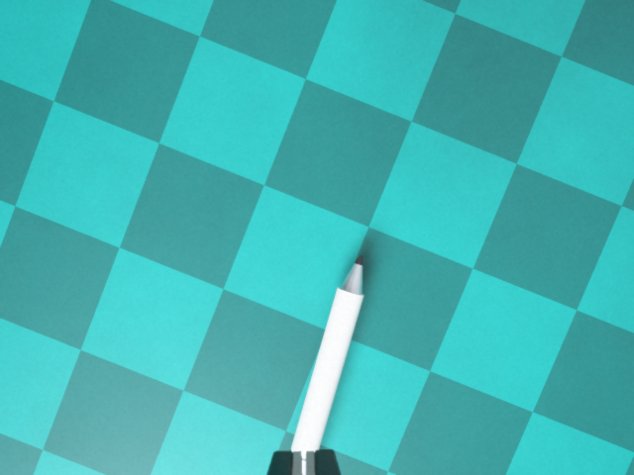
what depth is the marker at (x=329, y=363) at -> Approx. 209 mm.
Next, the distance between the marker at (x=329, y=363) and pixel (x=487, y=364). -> Approx. 66 mm.
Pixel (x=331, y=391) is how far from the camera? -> Approx. 211 mm.
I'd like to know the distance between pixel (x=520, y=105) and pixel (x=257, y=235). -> Approx. 118 mm.
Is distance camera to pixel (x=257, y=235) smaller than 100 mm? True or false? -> False.
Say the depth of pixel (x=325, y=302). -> Approx. 219 mm.
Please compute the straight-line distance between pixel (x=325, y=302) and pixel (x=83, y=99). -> Approx. 128 mm.
